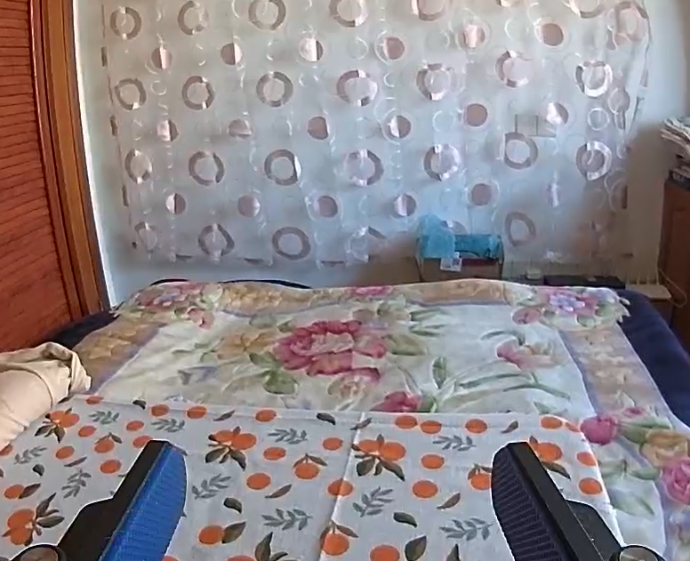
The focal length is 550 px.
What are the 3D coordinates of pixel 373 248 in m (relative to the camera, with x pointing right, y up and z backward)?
(0.108, 0.123, -2.119)

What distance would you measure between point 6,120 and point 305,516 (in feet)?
3.79

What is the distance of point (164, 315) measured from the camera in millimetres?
1281

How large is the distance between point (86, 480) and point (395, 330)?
0.91 metres

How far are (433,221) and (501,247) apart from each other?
0.28 meters

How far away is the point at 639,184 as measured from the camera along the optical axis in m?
1.87

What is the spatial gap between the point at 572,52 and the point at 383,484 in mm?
1892

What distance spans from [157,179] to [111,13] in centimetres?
74.3

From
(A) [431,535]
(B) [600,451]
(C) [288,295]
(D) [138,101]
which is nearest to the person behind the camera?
(A) [431,535]

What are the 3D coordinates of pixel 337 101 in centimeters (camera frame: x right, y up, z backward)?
(-2.7, 66.2, -196.3)

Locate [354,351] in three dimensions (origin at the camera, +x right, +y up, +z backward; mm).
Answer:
(19, -147, -1135)

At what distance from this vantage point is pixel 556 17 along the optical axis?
1.74 meters

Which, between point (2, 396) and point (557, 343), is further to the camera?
point (557, 343)

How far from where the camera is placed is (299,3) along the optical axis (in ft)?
6.09

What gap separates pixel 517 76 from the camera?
183.9cm

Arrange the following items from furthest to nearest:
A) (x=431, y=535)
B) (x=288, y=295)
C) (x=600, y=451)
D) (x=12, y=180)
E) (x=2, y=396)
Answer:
(x=288, y=295) > (x=12, y=180) > (x=600, y=451) > (x=2, y=396) > (x=431, y=535)

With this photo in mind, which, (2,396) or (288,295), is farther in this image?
(288,295)

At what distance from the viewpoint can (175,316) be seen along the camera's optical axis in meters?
1.28

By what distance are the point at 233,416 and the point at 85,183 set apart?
1.99 meters

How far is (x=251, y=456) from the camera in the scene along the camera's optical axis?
15.85 inches

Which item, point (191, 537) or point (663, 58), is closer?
point (191, 537)

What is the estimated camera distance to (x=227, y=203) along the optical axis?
2125mm

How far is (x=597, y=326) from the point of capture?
1.18 meters
